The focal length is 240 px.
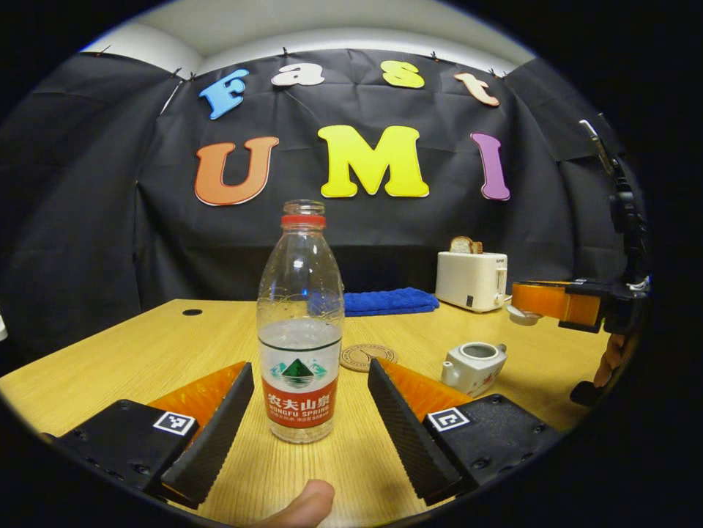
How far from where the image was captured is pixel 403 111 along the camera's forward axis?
2.269 ft

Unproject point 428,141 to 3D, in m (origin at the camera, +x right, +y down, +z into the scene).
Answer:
(0.290, -0.487, 0.696)

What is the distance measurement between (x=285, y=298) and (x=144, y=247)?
2.663 ft

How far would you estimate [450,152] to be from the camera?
0.701m

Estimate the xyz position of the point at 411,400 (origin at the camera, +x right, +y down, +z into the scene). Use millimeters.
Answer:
(33, 75, 95)

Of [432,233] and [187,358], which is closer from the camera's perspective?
[187,358]

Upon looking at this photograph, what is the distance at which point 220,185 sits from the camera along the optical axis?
2.071 feet

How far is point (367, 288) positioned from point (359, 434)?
0.563 meters

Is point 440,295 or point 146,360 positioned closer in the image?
point 146,360

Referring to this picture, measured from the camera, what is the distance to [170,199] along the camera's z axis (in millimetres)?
591

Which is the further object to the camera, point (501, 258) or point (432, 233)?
point (432, 233)

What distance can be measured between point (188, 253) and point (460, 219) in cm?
90.7

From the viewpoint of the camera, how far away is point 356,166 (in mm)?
679

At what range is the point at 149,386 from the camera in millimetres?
163

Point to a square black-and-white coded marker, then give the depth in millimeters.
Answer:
(174, 423), 48 millimeters

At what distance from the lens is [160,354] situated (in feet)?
0.805

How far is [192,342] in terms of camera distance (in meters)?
0.318

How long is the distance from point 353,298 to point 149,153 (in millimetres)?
971
